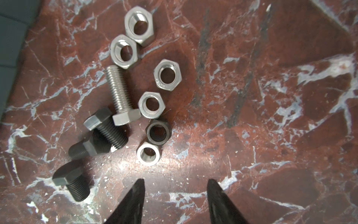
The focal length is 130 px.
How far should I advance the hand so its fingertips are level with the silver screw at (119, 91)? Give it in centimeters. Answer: 5.0 cm
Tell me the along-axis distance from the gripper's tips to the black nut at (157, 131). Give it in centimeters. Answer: 5.2 cm
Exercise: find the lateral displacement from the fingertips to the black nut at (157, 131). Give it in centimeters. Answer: Left by 1.6 cm
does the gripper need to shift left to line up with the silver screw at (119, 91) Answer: Yes
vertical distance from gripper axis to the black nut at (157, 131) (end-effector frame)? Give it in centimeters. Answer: Up by 0.9 cm
